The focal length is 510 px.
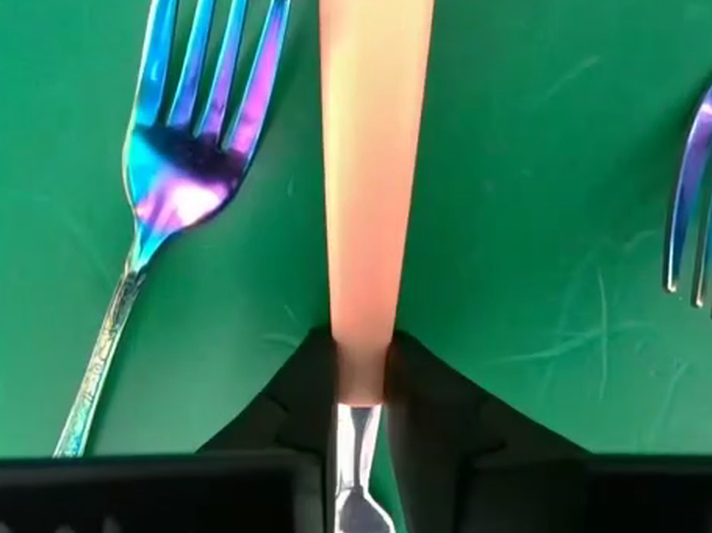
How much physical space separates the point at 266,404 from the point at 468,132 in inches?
2.39

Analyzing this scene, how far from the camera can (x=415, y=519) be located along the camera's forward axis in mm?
84

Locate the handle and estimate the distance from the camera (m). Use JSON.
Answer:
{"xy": [379, 136], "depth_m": 0.079}

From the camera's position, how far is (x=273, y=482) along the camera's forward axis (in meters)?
0.04

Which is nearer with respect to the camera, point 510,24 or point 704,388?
point 510,24

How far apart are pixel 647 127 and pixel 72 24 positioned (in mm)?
106

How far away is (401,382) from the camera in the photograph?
87 millimetres

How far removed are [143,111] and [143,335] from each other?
0.05m

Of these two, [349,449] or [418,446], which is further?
[349,449]

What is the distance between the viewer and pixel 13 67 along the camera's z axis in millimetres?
89

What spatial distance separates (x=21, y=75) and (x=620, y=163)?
113 mm

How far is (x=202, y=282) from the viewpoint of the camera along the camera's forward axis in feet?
0.34

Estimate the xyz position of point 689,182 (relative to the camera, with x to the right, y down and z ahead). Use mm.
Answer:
(62, -16, 99)

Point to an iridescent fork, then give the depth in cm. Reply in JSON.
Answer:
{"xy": [183, 136], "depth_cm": 9.3}

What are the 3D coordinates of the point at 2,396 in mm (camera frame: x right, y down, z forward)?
(-82, 30, 110)

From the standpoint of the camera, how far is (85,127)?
3.64 inches

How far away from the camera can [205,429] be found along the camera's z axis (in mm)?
114

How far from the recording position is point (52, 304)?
104 millimetres

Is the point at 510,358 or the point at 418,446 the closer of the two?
the point at 418,446
